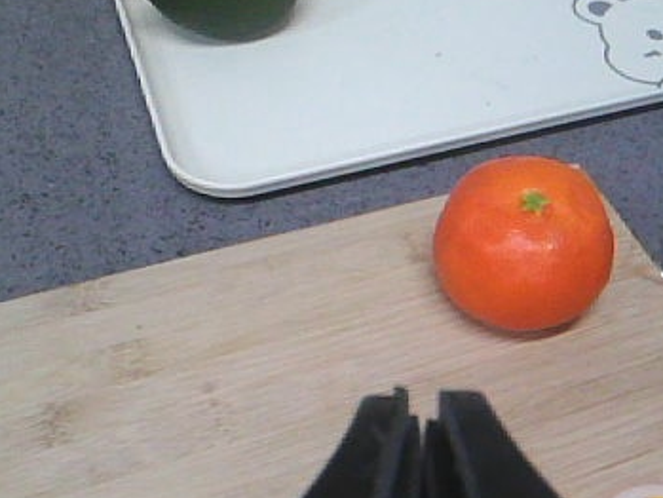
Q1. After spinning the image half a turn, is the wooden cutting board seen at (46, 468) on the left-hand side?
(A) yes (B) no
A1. (B)

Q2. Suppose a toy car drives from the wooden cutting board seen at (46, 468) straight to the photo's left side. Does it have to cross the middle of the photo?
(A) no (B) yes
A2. (A)

